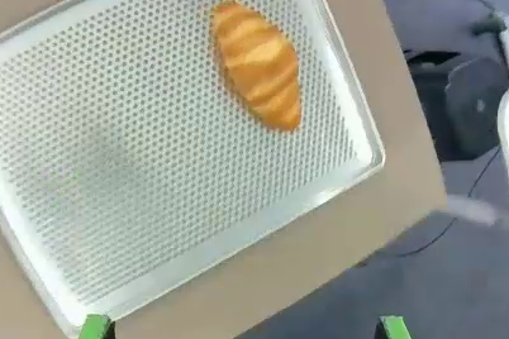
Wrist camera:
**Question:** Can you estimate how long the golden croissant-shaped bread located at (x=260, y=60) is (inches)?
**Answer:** ~5.5 in

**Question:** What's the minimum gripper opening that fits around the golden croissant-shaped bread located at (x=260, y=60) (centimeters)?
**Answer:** ~7.1 cm

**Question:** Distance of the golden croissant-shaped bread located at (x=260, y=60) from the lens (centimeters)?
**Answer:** ~41.9 cm

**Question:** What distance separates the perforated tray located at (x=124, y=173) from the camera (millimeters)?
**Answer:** ~443 mm

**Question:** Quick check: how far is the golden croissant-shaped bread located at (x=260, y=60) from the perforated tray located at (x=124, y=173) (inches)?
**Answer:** ~6.8 in

